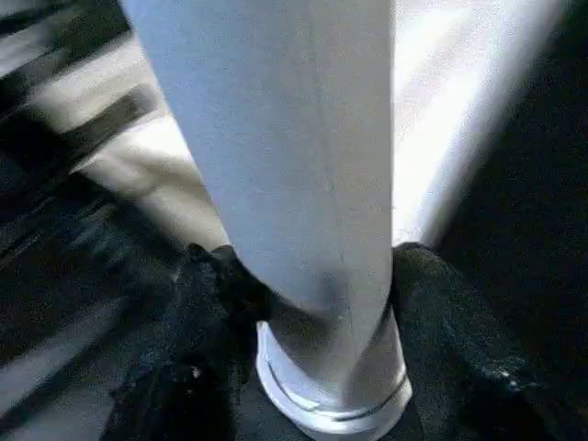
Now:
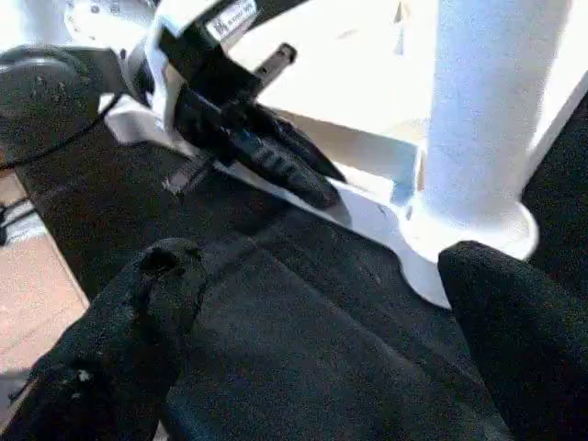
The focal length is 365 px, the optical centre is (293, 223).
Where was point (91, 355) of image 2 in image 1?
on the gripper
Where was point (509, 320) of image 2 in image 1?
on the gripper
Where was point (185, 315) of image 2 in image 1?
on the gripper
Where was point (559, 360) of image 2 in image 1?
on the gripper
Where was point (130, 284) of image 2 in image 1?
on the gripper
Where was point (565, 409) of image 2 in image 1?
on the gripper
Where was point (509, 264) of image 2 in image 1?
on the gripper
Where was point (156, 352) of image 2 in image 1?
on the gripper
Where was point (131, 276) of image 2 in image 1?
on the gripper
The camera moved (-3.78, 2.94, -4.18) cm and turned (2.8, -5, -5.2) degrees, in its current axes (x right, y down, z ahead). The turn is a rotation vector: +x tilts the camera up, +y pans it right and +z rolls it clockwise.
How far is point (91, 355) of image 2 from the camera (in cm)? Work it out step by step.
Same point in image 1: it moves with the camera, so can't triangulate
Estimated depth ≈ 6.0 cm
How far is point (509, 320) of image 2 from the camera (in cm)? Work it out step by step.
Same point in image 1: it moves with the camera, so can't triangulate
Estimated depth ≈ 7.0 cm
